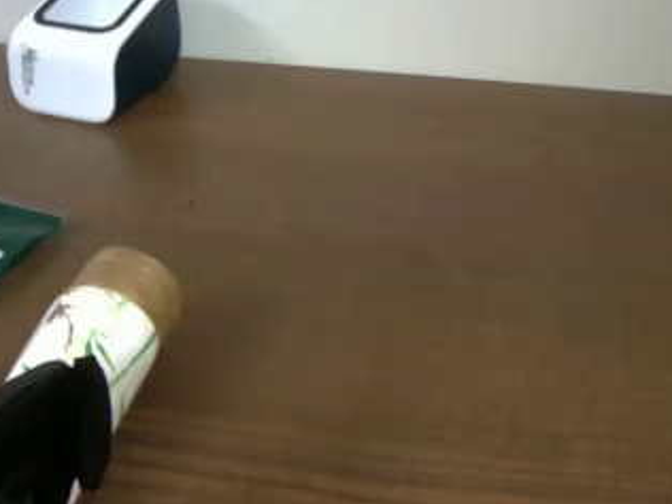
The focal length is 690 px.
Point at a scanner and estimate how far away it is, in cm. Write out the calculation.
Location: (94, 39)
Opposite edges: (7, 42), (179, 42)
Span in pixels = 179 - 7 = 172 px
Physical span ≈ 12.6 cm
Distance from the camera = focal length × physical span / span in pixels = 690 × 12.6 / 172 = 50.5 cm
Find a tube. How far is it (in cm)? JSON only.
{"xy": [96, 332], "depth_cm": 27.3}
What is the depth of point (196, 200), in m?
0.436
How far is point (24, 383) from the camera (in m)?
0.083
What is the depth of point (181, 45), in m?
0.597
